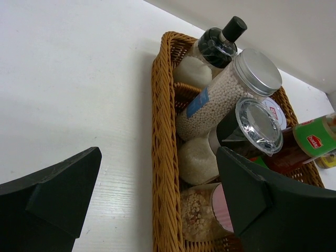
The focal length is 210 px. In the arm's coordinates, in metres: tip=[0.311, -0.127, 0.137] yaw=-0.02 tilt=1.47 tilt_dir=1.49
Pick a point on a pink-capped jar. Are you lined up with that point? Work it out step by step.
Pink-capped jar: at (207, 212)
Spot straight below the gripper: (111, 194)
Gap right in the image ~ 0.083 m
Gap up in the image ~ -0.026 m
Image right, in the arm's axes = (cos(yaw), sin(yaw)) = (cos(-0.02), sin(-0.02)) = (1.000, -0.020)
Image up, in the arm's axes = (-sin(yaw), cos(yaw)) = (0.020, 1.000)
Move = gap right * image right + gap up * image up = 0.083 * (1.000, -0.020) + (-0.026) * (0.020, 1.000) = (0.082, -0.028) m
New position = tip + move = (0.311, -0.127) + (0.082, -0.028) = (0.393, -0.155) m
Length of the move = sqrt(0.082**2 + (-0.028)**2) = 0.087 m
Lined up (within 0.02 m)? 0.087 >= 0.02, so no
